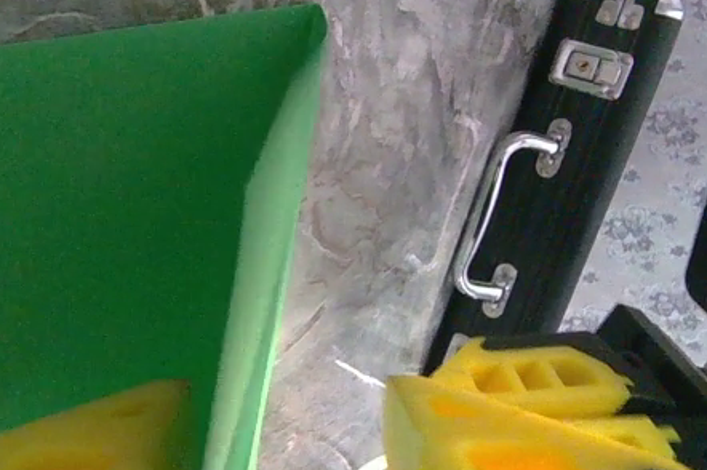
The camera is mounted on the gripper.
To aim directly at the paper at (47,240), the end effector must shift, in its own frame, up.
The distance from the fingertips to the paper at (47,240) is 4.3 centimetres.
